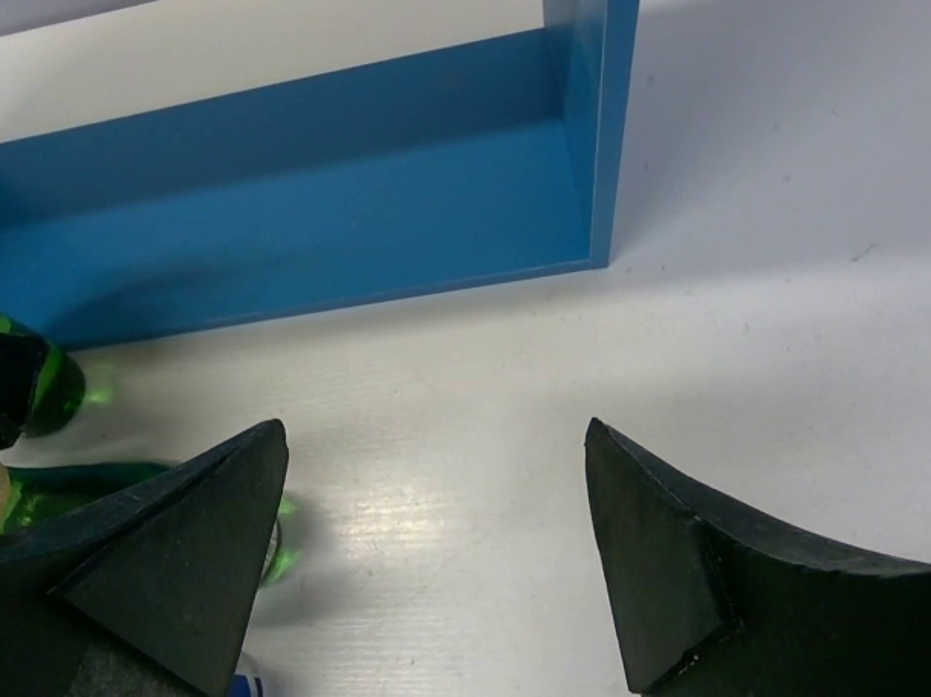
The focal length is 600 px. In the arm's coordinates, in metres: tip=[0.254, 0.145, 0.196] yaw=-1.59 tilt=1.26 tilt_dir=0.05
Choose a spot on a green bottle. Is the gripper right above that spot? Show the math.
Green bottle: at (60, 389)
Going straight down, the gripper lands at: (518, 527)
Gap right in the image ≈ -0.286 m
Gap up in the image ≈ 0.087 m
Image right, in the arm's axes = (cos(yaw), sin(yaw)) = (cos(-1.59), sin(-1.59)) = (-0.019, -1.000)
Image up, in the arm's axes = (-sin(yaw), cos(yaw)) = (1.000, -0.019)
Move = gap right * image right + gap up * image up = -0.286 * (-0.019, -1.000) + 0.087 * (1.000, -0.019) = (0.092, 0.284) m
Goal = tip + move = (0.254, 0.145) + (0.092, 0.284) = (0.346, 0.429) m
Distance to move = sqrt(0.092^2 + 0.284^2) = 0.299 m
Lined up (within 0.02 m)? 0.299 >= 0.02, so no
